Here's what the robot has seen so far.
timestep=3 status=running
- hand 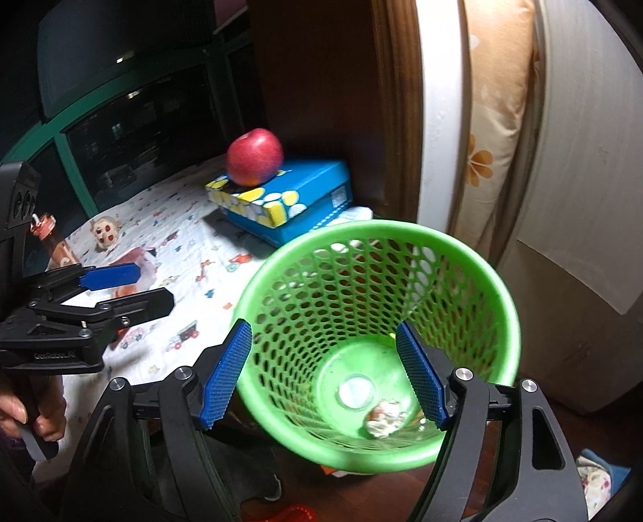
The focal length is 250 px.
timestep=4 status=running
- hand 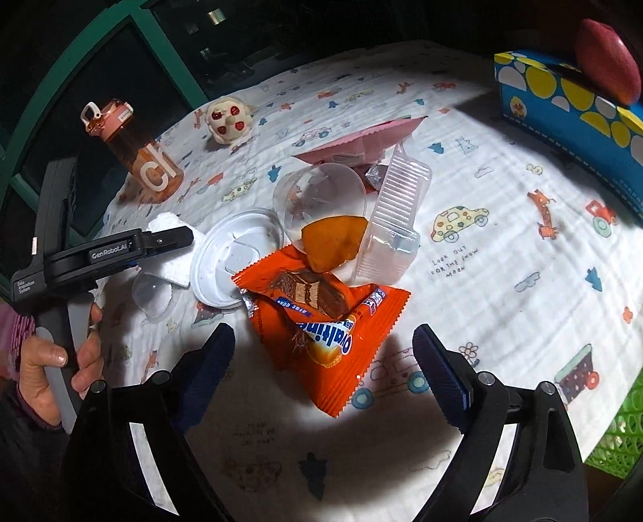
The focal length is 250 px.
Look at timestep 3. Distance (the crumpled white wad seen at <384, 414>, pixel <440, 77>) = 58.4 centimeters
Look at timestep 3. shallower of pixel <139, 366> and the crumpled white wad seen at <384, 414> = pixel <139, 366>
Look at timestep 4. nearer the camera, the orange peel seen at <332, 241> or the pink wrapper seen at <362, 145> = the pink wrapper
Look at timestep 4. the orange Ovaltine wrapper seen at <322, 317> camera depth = 12.0 centimeters
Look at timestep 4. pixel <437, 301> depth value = 13.6 centimeters
